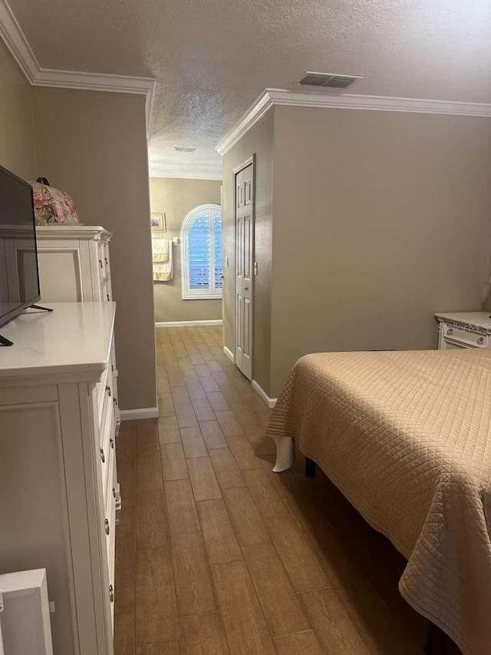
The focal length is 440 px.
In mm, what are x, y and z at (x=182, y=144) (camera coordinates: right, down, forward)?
(-726, -2121, 5109)

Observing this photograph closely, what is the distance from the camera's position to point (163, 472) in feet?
8.94

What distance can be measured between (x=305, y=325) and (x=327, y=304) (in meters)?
0.26

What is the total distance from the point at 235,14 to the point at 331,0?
0.47 meters

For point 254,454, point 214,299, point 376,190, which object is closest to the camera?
point 254,454

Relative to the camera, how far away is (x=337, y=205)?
358 centimetres

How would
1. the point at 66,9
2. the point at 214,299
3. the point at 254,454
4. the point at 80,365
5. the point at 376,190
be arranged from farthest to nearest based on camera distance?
the point at 214,299
the point at 376,190
the point at 254,454
the point at 66,9
the point at 80,365

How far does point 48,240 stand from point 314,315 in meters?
2.26

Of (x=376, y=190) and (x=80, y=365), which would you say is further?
(x=376, y=190)

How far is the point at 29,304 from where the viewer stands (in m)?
1.59

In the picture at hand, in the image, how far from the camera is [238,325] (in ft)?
15.9

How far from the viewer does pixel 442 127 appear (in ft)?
11.9

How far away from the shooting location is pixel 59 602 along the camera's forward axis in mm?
1180

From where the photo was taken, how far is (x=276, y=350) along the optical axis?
3.65 meters

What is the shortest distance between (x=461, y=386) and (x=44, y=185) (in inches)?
90.8

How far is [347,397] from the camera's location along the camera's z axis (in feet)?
6.57

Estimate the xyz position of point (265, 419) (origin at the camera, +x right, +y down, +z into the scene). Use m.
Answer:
(0.16, 0.74, 3.52)

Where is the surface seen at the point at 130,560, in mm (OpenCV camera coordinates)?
(-517, 1044, 1968)

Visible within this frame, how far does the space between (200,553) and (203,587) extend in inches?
8.1

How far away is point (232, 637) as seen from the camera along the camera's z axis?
158 centimetres

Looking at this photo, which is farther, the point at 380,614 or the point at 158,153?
the point at 158,153

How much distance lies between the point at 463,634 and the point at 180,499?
1.53 m

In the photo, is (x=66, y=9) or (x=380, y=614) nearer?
(x=380, y=614)
